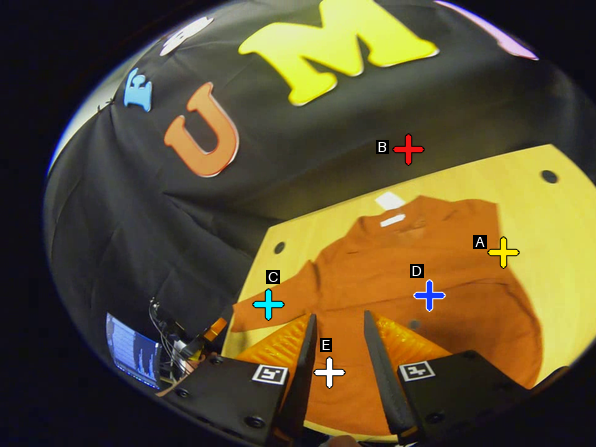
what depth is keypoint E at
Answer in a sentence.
The camera depth at keypoint E is 0.273 m.
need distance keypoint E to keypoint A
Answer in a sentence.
Measured in 3D, the distance from keypoint E to keypoint A is 0.418 m.
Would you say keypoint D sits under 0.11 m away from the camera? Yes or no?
no
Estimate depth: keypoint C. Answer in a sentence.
The picture puts keypoint C at a depth of 0.543 m.
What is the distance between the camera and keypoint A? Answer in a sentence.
Measured from the camera, keypoint A is 0.211 m away.
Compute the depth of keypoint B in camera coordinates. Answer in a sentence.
Along the camera's viewing axis, keypoint B is 0.408 m out.
